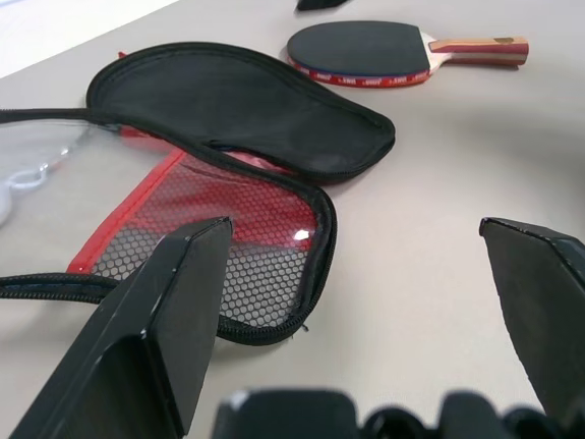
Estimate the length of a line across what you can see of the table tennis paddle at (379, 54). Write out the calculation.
True size: about 24.2 cm
Opposite edges: (288, 54), (527, 54)
Apparent size = 527 - 288 = 239 px
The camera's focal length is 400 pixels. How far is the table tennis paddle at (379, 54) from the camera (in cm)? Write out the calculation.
Depth = focal length * true size / apparent size = 400 * 24.2 / 239 = 40.5 cm
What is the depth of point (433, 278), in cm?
21.9
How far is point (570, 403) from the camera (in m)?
0.07
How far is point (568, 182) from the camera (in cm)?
27.9
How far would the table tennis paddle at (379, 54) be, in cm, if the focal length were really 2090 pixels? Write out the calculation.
Depth = focal length * true size / apparent size = 2090 * 24.2 / 239 = 211.6 cm
